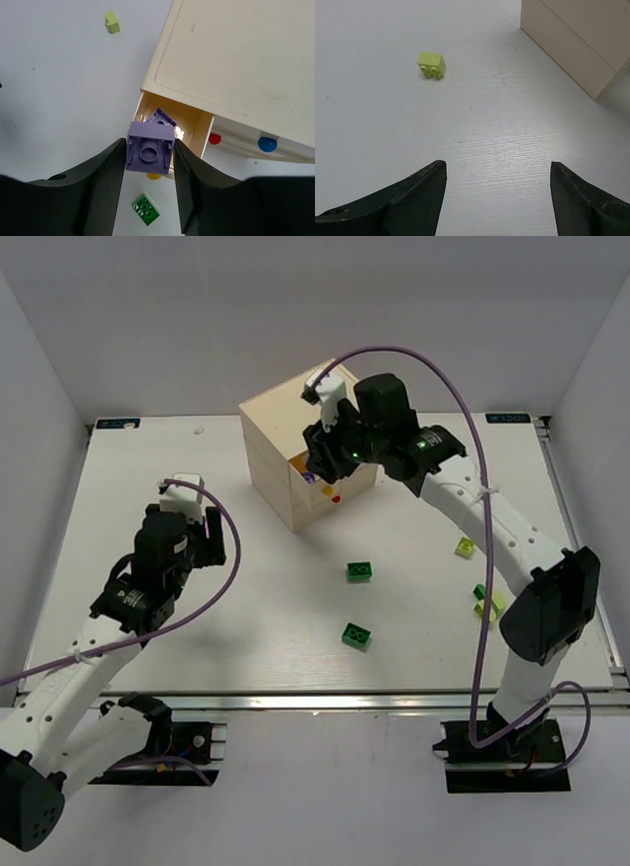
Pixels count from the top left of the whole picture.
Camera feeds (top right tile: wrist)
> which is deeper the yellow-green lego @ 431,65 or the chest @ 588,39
The more distant is the yellow-green lego.
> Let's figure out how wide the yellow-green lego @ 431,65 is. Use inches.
1.6 in wide.
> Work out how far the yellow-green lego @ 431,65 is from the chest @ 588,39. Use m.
Close to 0.210 m.
